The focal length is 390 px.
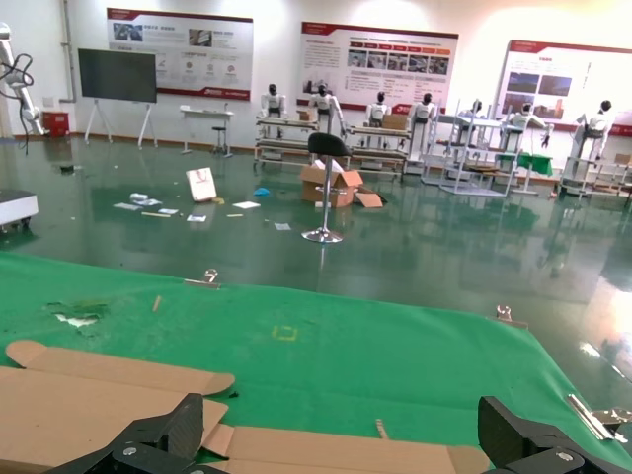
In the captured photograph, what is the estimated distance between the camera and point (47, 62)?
4955mm

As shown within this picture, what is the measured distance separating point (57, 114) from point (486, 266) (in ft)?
18.434

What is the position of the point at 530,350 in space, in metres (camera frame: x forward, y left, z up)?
(0.632, -0.350, -0.182)

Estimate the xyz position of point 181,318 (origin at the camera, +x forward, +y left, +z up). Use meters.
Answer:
(0.639, 0.227, -0.131)

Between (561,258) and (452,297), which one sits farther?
(561,258)

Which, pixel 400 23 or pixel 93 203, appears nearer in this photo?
pixel 93 203

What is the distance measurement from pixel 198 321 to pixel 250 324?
0.084m

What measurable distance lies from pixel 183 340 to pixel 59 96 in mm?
5908

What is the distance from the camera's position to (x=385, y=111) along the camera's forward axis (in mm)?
4893

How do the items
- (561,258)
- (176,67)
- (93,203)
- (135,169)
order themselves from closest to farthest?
(561,258), (93,203), (135,169), (176,67)

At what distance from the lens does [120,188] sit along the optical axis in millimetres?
3756

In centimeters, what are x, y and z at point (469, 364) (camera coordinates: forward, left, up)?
(58.2, -22.9, -19.0)

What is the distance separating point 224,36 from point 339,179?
2501mm

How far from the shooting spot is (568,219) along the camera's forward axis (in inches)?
155.49

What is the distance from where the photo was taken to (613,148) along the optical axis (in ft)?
14.739

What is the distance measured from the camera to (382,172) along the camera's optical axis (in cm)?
516.2

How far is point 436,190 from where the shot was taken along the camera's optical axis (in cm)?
472.9

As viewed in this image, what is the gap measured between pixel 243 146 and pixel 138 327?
4876 millimetres

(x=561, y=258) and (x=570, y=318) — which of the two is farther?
(x=561, y=258)

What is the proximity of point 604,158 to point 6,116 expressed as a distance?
23.221 feet

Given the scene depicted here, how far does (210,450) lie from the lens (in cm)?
39.3

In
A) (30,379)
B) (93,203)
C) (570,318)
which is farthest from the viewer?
(93,203)

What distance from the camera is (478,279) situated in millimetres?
2560
